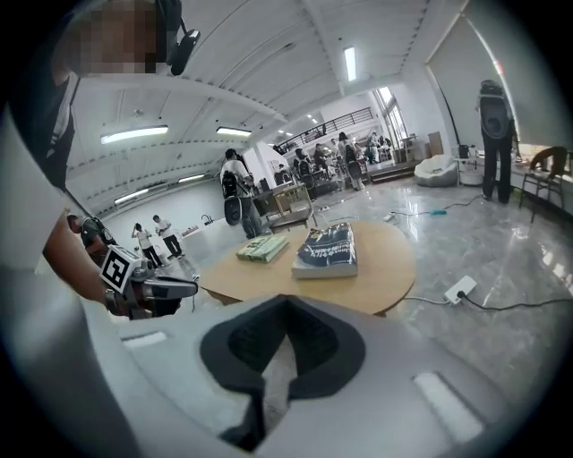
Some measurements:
**Question:** Find any table and give the pixel. It may not be in the frame, in which case answer 'can't see it'.
**Answer:** (376,278)

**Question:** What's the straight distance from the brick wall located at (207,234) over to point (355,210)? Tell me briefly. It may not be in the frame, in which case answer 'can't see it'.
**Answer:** can't see it

**Question:** Is point (283,119) further back in the scene than point (212,228)? (Y/N)
**Answer:** Y

**Question:** Point (172,139) — depth? Tell me briefly.
**Answer:** Its depth is about 2.34 meters.

